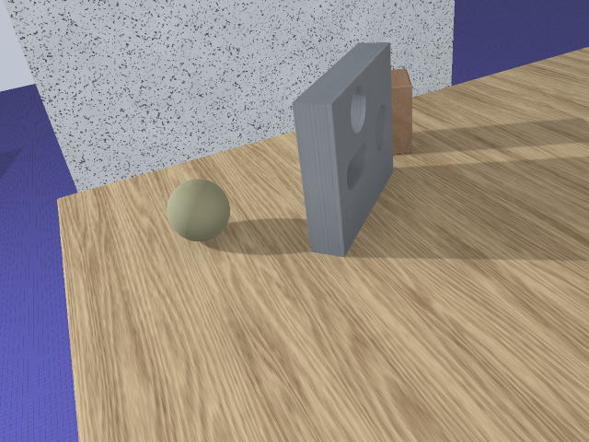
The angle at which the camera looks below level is 32°.
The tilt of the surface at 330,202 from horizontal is 90°.
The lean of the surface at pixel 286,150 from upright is 90°.
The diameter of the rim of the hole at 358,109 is 2.9 cm.
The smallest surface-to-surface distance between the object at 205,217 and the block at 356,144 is 5.9 cm.
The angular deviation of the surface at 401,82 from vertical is 88°.
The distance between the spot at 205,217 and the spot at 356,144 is 10.8 cm.
